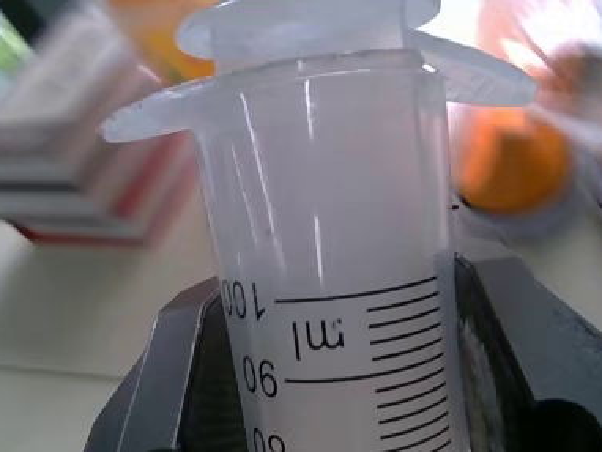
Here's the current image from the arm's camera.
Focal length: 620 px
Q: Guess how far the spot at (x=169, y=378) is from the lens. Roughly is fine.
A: 0.07 meters
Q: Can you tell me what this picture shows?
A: A large translucent plastic syringe with black volume markings is held between dark gripper jaws, with blurred objects on a pale surface behind it.
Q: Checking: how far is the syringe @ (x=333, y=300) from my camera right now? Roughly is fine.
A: 0.08 meters
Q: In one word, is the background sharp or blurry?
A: Blurry
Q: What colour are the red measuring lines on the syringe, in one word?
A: Black
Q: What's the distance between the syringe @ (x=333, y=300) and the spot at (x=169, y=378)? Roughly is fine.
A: 0.02 meters
